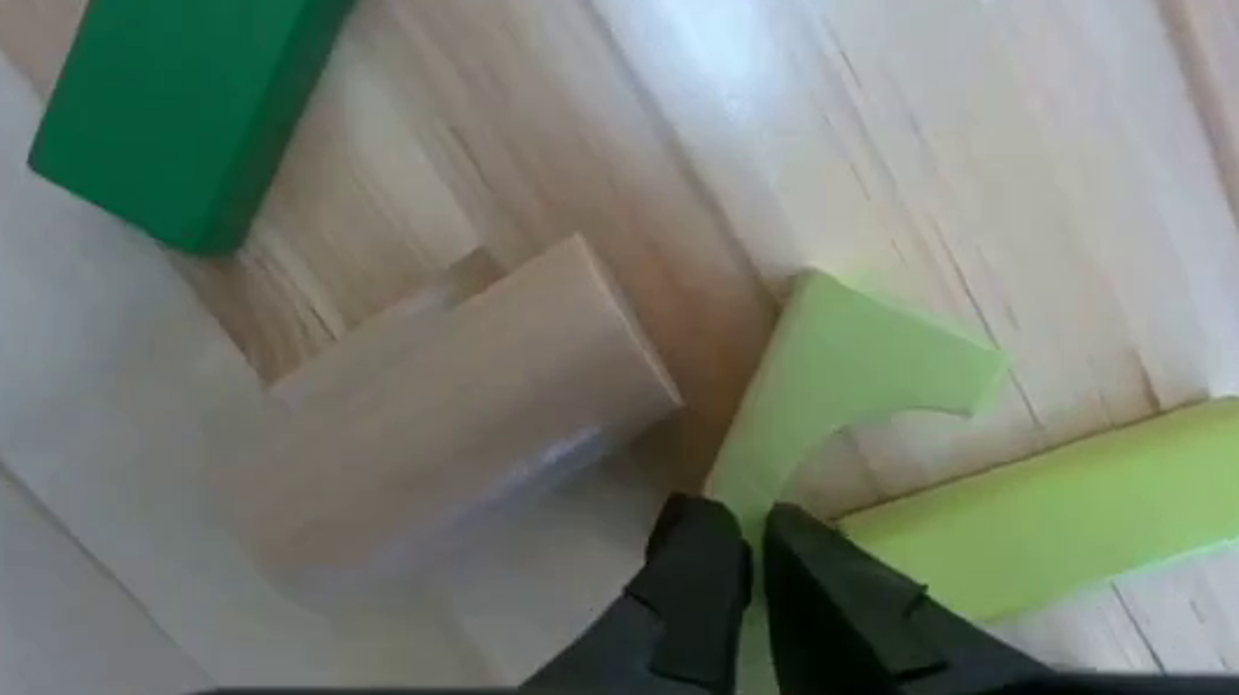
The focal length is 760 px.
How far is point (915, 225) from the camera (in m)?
0.124
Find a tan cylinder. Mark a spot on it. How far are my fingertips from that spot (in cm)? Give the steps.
Where the fingertips would meet: at (758, 529), depth ≈ 10.9 cm
Tan cylinder: at (458, 409), depth ≈ 10.1 cm
Forward = object depth - fingertip depth = 10.1 - 10.9 = -0.8 cm
Right of the fingertips ≈ -4.1 cm
Down from the fingertips ≈ -1.7 cm
Straight-line distance = √(forward² + right² + down²) = √((-0.8)² + (-4.1)² + (-1.7)²) = 4.5 cm
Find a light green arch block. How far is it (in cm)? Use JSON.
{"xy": [855, 409], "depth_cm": 10.9}
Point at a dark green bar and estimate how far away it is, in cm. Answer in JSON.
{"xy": [190, 94], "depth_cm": 10.0}
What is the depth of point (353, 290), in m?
0.121
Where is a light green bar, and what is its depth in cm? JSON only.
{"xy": [1065, 514], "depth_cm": 12.1}
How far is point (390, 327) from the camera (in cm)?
12.2
